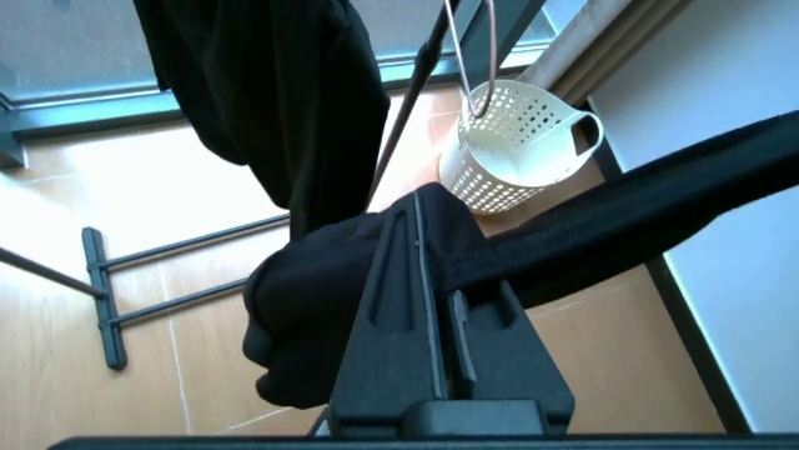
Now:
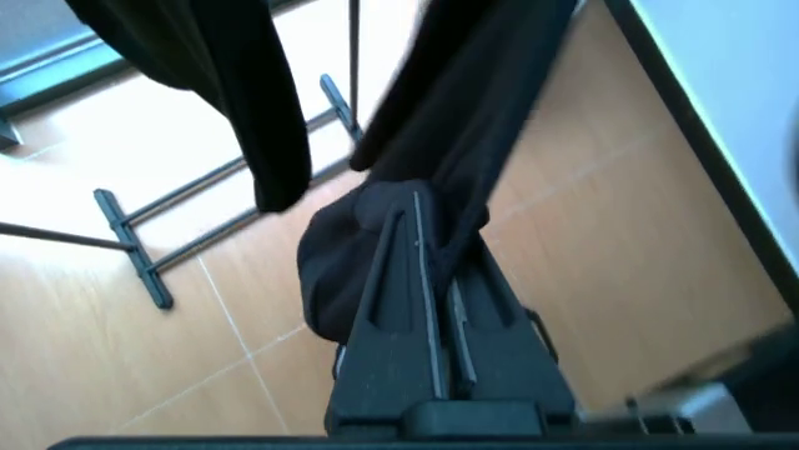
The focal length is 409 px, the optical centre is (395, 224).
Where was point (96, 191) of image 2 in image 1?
[86, 229]
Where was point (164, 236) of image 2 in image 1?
[140, 290]
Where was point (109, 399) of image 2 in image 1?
out of view
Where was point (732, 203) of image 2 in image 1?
[701, 367]
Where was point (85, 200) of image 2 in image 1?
[71, 236]
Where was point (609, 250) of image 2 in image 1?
[585, 393]
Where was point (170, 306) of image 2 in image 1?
[121, 368]
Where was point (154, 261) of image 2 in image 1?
[120, 314]
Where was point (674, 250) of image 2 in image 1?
[646, 405]
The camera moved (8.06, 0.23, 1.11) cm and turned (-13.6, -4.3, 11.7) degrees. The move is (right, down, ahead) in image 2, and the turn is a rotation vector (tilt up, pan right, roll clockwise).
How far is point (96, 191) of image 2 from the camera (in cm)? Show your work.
Same point in image 1: (86, 229)
Lens distortion: small
Without the rotation = (86, 229) rotated by (13.6, 4.3, -11.7) degrees = (127, 191)
Parallax in x = 127 - 96 = 31 px
Pixels from centre = 127 - 395 = -268 px
Depth = (focal length * move right - pixels from centre * move ahead) / parallax = (409 * 8.06 - (-268) * 1.11) / 31 = (3296.54 - (-297.48)) / 31 = 3594.02 / 31 = 115.9 cm
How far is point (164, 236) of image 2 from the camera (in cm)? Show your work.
Same point in image 1: (140, 290)
Lens distortion: small
Without the rotation = (140, 290) rotated by (13.6, 4.3, -11.7) degrees = (194, 236)
Parallax in x = 194 - 164 = 30 px
Pixels from centre = 194 - 395 = -201 px
Depth = (focal length * move right - pixels from centre * move ahead) / parallax = (409 * 8.06 - (-201) * 1.11) / 30 = (3296.54 - (-223.11)) / 30 = 3519.65 / 30 = 117.3 cm
